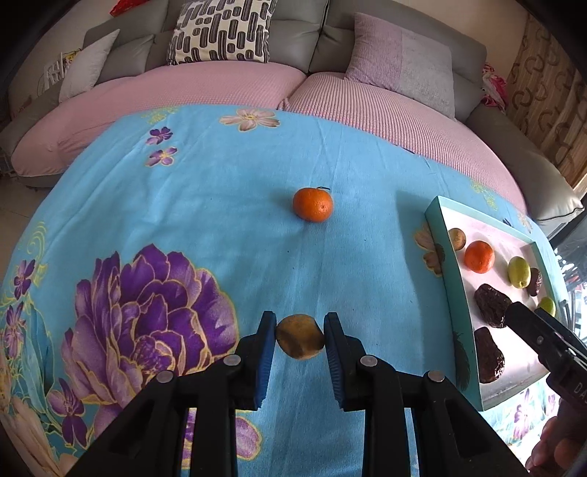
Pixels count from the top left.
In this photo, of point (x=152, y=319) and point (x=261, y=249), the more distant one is point (x=261, y=249).
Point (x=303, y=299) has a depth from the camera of 16 cm.
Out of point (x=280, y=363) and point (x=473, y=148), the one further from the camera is point (x=473, y=148).
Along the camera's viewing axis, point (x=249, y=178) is 22 cm out.
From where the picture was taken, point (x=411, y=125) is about 38 cm away.
